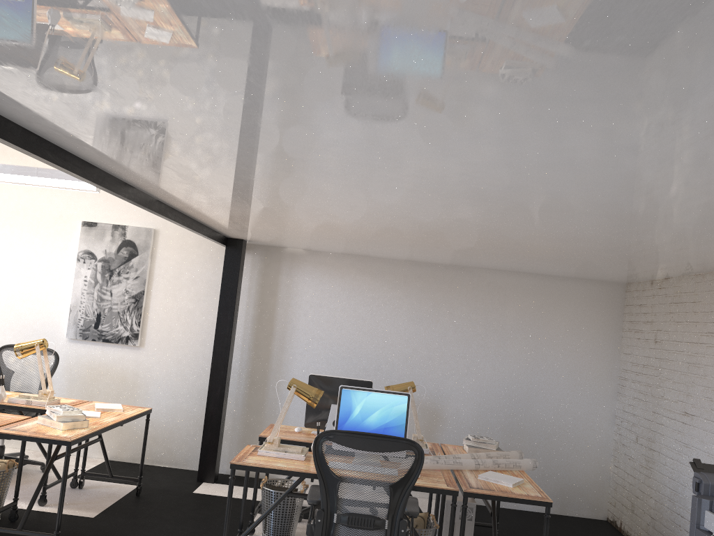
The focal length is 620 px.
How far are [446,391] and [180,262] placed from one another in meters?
2.94

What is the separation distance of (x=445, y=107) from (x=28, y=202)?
584 centimetres

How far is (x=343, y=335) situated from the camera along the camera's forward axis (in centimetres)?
612

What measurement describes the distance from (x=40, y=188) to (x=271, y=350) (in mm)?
2901

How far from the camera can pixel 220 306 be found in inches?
229

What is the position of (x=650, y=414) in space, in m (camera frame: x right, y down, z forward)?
(2.49, 1.16, 5.25)

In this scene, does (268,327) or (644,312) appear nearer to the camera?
(644,312)

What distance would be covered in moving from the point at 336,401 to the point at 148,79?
327 centimetres

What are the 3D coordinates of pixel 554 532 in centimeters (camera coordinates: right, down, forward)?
(172, 221, 538)

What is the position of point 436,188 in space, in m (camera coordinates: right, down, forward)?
(0.35, -0.40, 2.75)

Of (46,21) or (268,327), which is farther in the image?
(268,327)

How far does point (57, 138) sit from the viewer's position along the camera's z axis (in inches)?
102

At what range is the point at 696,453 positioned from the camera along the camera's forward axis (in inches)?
175

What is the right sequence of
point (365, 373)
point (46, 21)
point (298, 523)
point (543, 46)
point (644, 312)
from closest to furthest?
point (543, 46) < point (46, 21) < point (298, 523) < point (644, 312) < point (365, 373)

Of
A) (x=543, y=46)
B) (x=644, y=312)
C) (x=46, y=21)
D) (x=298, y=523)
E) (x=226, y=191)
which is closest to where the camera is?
(x=543, y=46)

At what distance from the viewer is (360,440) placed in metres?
3.22

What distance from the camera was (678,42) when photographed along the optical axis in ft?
4.00

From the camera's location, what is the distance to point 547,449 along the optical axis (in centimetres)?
598

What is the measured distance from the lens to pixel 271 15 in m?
1.29

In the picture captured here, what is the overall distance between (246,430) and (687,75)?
5.43m

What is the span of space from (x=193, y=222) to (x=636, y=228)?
313 centimetres

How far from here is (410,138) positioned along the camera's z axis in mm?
2049

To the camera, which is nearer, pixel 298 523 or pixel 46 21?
pixel 46 21
